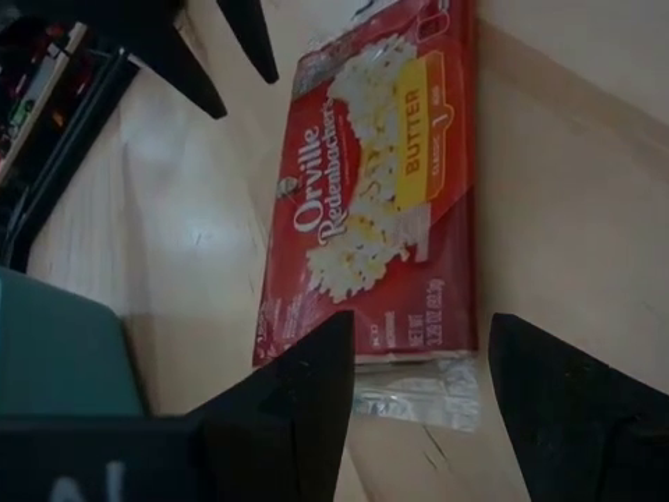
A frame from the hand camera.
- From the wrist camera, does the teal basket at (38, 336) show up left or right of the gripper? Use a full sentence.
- The side of the gripper that the teal basket at (38, 336) is on is the left.
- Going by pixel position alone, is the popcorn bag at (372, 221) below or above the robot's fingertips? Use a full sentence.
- The popcorn bag at (372, 221) appears above the robot's fingertips in the photo.
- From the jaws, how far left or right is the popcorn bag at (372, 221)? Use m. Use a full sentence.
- The left/right gap between the gripper fingers and the popcorn bag at (372, 221) measures 0.017 metres left.
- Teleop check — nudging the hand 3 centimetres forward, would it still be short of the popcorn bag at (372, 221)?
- Yes.
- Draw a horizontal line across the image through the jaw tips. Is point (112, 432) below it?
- Yes.
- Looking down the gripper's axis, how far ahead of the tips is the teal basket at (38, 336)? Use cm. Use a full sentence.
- Looking down the gripper's axis, the fingertips are behind the teal basket at (38, 336) by 11.0 centimetres.
